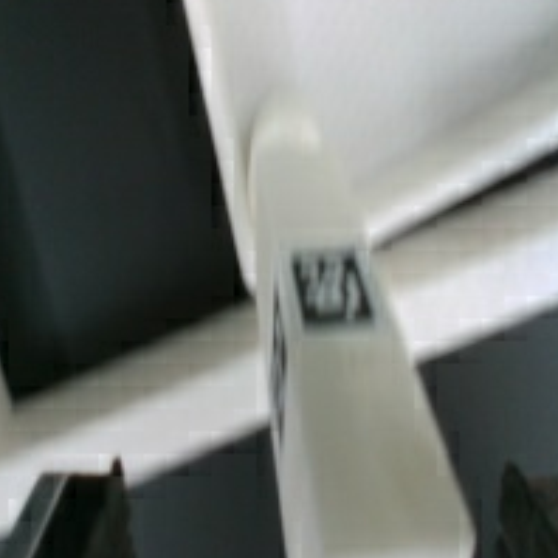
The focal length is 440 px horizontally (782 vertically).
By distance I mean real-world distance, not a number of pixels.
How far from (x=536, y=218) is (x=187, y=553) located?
215 mm

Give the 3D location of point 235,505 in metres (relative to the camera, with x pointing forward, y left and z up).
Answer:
(0.264, 0.026, -0.075)

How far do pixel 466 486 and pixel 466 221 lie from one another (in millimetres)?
99

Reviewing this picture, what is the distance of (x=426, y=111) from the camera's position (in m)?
0.205

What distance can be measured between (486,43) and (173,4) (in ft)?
0.459

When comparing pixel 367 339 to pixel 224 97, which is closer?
pixel 367 339

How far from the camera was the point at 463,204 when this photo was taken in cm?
22.0

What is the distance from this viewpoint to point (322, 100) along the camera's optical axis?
7.98 inches

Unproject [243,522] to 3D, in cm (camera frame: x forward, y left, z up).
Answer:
(26.7, 2.1, -8.2)

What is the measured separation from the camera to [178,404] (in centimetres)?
21.0

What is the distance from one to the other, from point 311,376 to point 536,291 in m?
0.146

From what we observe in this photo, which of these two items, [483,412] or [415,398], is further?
[483,412]

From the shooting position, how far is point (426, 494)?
0.284ft

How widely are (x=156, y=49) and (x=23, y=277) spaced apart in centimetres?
9.7

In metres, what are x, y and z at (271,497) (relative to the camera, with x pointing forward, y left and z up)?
(0.263, 0.004, -0.072)

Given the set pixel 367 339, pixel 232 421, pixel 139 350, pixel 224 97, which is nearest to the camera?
pixel 367 339

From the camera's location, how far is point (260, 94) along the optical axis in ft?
0.661

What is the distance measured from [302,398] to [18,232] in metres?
0.184

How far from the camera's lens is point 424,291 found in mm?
199

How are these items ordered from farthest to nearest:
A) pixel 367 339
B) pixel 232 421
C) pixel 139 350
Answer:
pixel 139 350 > pixel 232 421 > pixel 367 339

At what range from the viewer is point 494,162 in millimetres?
184

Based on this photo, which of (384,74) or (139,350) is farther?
(139,350)

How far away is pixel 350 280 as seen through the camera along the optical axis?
123mm
